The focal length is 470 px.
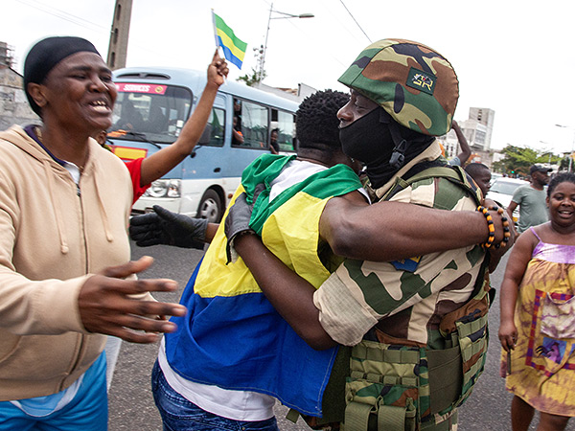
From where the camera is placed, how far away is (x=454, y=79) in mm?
1413

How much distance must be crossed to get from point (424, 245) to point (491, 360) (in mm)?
3703

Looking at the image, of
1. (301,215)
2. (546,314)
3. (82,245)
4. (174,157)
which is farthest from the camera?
(546,314)

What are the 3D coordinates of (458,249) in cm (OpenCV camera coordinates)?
(47, 9, 129)

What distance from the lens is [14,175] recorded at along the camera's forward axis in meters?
1.35

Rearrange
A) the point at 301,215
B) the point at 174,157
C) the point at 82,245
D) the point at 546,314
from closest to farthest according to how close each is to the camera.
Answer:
the point at 301,215
the point at 82,245
the point at 174,157
the point at 546,314

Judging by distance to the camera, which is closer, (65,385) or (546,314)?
(65,385)

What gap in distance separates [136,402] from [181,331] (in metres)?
1.95

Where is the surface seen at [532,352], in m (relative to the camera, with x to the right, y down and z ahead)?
(1.46, 0.82, 2.77)

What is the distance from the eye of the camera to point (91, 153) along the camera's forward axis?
174 cm

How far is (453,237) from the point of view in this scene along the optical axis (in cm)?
121

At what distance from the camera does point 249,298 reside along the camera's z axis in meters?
1.41

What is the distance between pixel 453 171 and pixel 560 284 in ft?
6.02

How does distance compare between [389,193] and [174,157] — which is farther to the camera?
[174,157]

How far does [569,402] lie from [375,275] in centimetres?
211

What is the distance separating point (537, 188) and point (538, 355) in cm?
431

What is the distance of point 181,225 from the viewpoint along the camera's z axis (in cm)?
196

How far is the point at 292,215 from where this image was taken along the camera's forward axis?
50.4 inches

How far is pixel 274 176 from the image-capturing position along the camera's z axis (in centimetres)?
154

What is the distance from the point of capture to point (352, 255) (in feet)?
3.87

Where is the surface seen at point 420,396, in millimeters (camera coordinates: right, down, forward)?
(370, 506, 1305)

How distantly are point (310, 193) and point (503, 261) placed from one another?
9251 millimetres

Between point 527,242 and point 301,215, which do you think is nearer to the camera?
point 301,215
